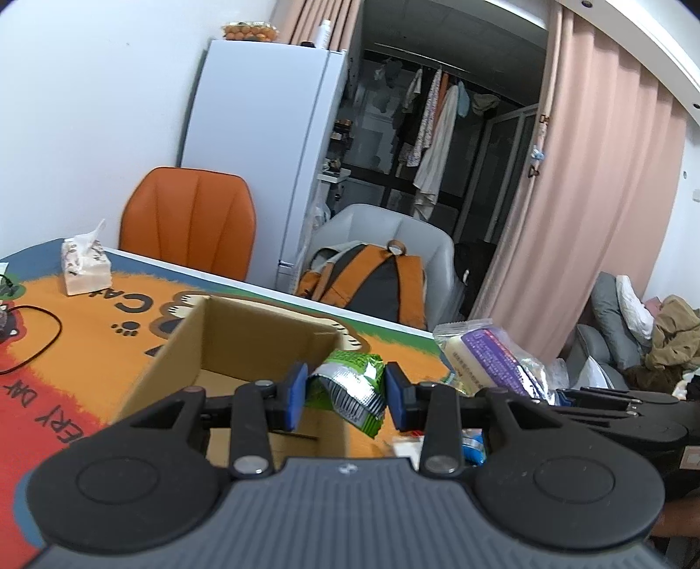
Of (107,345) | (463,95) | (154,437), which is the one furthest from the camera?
(463,95)

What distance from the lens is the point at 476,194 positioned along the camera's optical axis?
2.971 m

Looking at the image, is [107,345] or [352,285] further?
[352,285]

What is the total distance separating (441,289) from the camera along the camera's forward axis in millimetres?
911

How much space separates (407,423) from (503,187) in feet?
8.982

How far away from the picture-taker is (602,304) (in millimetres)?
1641

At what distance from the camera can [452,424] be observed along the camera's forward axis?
0.077m

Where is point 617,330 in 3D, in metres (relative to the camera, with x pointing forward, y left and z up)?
(1.496, -1.680, -0.238)

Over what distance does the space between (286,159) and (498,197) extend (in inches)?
79.32

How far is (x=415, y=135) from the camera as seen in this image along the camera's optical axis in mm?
2302

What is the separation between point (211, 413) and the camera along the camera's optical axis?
0.301 ft

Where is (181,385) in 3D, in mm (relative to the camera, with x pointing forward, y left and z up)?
(278, 160, -90)

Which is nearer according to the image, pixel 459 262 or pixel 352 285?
pixel 352 285

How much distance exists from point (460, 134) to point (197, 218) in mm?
2874

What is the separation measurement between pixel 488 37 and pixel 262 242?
2.298 m

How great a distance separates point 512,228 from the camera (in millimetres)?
1528

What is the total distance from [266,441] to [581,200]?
2013 mm

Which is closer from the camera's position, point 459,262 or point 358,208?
point 358,208

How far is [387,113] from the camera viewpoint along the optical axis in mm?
3087

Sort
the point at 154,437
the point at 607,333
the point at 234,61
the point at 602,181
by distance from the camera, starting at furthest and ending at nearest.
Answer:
the point at 607,333 → the point at 602,181 → the point at 234,61 → the point at 154,437

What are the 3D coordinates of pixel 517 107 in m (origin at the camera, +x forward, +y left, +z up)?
(2.410, -1.604, 1.737)

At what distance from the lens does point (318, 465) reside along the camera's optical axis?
0.198 ft

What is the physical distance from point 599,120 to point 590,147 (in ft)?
0.686
